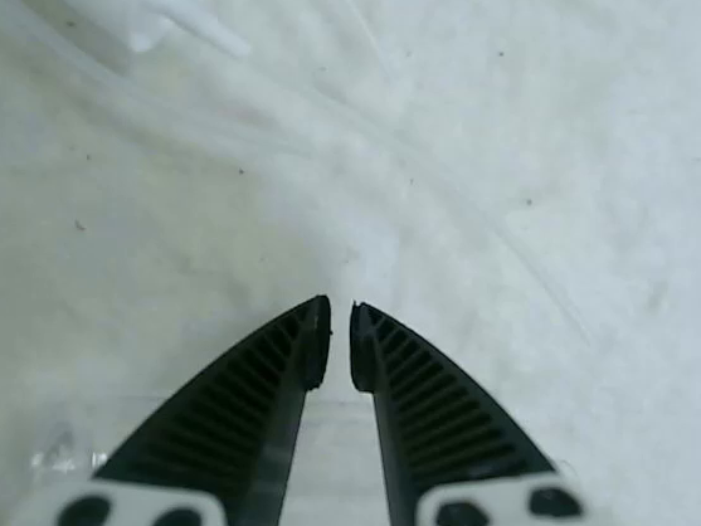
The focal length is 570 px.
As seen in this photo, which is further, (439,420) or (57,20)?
(57,20)

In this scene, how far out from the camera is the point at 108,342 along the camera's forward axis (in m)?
0.15

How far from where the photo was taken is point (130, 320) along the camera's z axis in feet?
0.49

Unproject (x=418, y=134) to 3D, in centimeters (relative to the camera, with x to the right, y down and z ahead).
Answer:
(1.9, -3.5, 15.4)

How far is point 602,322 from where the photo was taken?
168 millimetres

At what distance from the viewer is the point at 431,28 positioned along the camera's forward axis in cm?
15.3

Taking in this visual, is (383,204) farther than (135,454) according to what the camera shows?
Yes

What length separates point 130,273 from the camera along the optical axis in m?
0.15

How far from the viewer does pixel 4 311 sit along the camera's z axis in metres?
0.15

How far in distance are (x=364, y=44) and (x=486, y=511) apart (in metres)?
0.12

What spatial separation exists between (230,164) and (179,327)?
4.5cm

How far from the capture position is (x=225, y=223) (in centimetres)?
15.0

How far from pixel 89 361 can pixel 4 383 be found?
0.02 m

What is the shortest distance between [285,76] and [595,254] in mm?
103

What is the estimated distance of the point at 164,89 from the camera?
143 millimetres

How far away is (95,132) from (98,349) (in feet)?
0.18

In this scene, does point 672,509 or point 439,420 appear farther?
point 672,509

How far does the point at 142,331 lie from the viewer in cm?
15.2

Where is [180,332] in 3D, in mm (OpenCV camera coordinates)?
(-45, 19, 153)

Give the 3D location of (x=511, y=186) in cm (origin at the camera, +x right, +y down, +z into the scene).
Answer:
(4.6, -2.2, 16.1)

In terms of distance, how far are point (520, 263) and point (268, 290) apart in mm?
72
